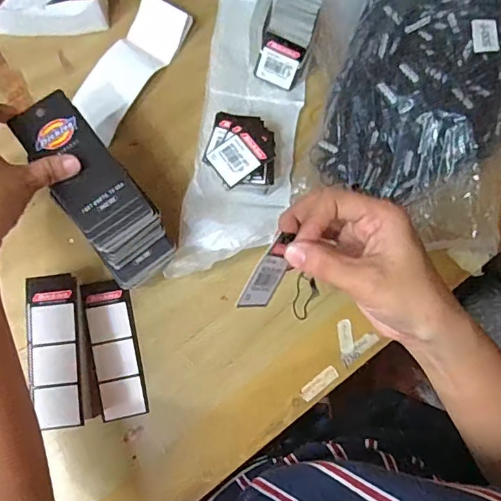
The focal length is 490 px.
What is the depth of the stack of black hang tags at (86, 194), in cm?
37.7
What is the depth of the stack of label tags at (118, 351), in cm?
42.4
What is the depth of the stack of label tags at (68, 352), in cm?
40.7
